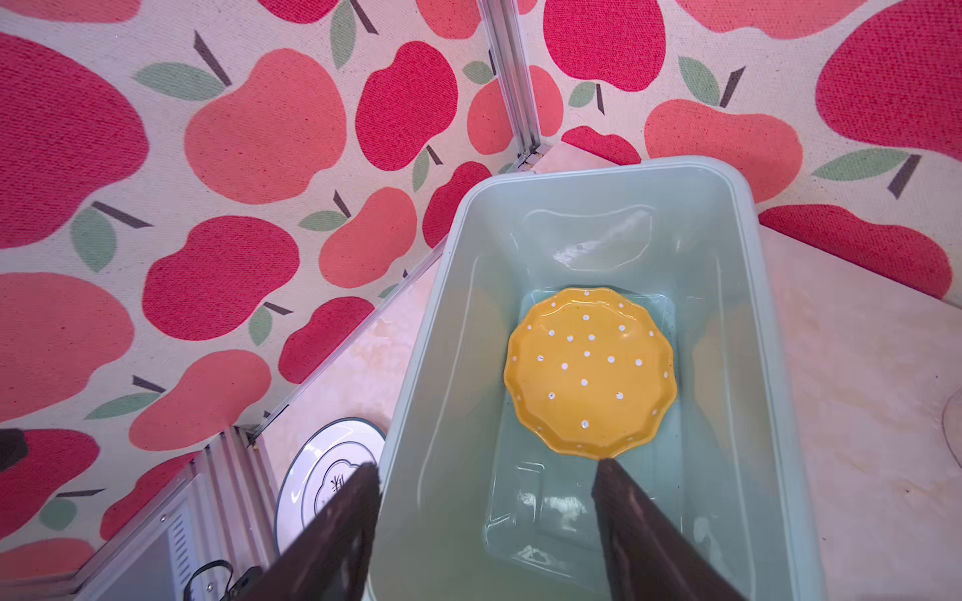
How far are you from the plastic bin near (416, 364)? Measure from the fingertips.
~191 mm
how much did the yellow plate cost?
can't tell from the photo
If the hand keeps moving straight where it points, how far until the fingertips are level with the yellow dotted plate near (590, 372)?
~255 mm
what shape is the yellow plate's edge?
round with a wavy, scalloped edge
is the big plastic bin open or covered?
the bin is open, with no lid on it.
